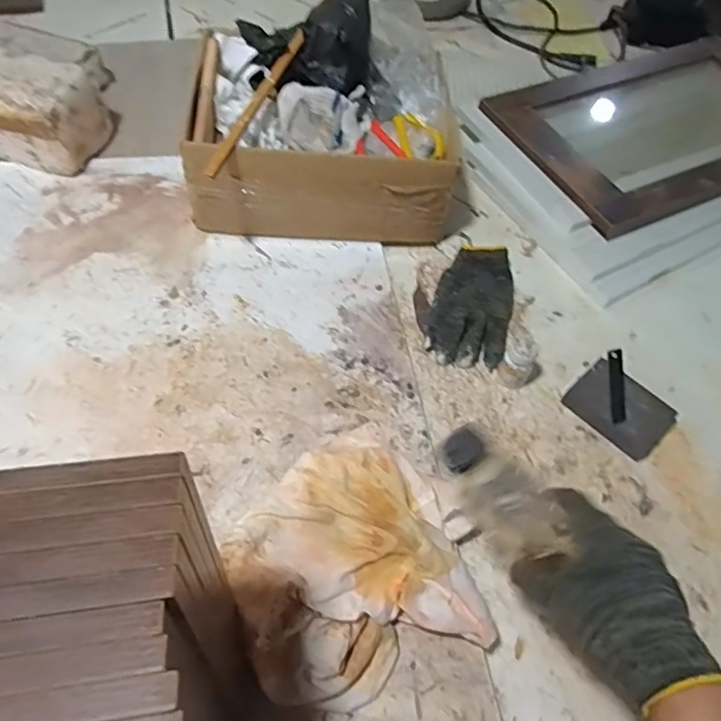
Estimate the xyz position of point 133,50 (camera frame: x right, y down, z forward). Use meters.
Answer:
(-0.381, -0.522, 0.931)

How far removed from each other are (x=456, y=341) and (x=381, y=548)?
0.869 ft

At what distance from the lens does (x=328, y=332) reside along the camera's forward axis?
0.627m

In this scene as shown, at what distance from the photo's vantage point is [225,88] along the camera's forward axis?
655 millimetres

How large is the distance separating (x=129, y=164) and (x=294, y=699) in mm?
679

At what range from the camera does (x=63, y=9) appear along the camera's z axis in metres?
0.977

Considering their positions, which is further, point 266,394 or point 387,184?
point 387,184

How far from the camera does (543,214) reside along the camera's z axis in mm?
758

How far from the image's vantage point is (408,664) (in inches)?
17.59

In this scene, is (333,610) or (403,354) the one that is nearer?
(333,610)

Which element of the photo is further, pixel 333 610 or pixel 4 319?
pixel 4 319

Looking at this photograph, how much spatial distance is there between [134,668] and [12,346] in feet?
1.634

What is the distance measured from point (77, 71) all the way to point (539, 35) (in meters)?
0.825

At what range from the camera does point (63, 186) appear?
2.368 ft

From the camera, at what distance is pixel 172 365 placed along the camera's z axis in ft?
1.929

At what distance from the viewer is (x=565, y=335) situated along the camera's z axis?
66.0cm

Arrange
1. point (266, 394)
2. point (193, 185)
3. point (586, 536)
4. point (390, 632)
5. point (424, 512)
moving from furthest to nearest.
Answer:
point (193, 185), point (266, 394), point (424, 512), point (390, 632), point (586, 536)

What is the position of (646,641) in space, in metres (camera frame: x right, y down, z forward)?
(0.177, 0.174, 0.344)

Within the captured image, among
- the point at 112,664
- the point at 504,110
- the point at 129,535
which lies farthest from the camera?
the point at 504,110

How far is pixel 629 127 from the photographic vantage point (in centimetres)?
86.1

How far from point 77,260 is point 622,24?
106.7cm

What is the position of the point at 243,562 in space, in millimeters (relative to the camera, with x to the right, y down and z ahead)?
(-87, 150, 412)

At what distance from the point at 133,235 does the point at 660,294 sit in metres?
0.672
